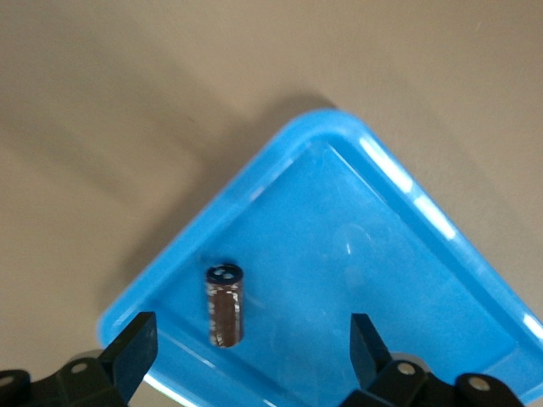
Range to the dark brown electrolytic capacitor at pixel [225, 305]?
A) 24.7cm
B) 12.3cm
A
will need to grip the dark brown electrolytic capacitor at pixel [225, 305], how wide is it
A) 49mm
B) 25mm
B
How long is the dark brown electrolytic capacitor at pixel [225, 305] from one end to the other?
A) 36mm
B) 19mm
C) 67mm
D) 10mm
C
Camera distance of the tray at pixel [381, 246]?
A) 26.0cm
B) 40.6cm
A
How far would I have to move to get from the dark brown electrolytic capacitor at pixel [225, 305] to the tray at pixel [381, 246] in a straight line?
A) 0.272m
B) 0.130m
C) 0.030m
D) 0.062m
B
